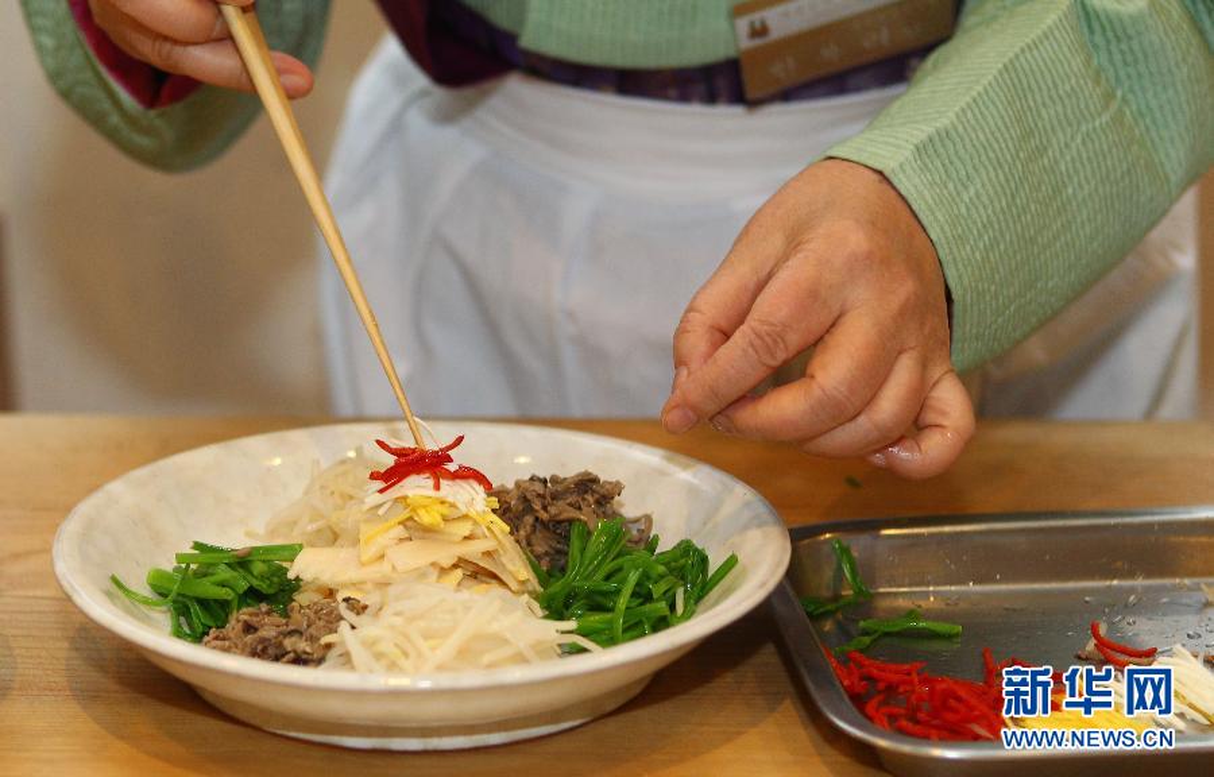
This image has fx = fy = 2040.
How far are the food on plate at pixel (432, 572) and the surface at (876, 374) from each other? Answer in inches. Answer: 7.6 inches
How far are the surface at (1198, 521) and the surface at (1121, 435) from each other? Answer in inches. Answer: 7.8 inches
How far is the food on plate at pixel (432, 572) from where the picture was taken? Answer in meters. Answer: 0.813 meters
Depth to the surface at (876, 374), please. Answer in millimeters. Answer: 801 millimeters
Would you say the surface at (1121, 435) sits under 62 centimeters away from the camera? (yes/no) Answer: No
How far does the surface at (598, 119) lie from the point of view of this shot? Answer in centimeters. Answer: 118.9 centimeters
